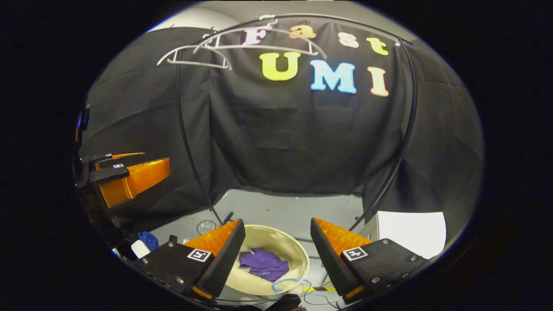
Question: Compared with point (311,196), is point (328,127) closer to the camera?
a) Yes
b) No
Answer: a

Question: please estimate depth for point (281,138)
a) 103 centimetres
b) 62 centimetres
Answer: a

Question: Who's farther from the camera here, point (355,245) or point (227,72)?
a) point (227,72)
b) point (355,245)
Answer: a

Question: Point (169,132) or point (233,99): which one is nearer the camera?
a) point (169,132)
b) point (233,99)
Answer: a

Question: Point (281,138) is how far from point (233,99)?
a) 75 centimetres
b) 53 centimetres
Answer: b

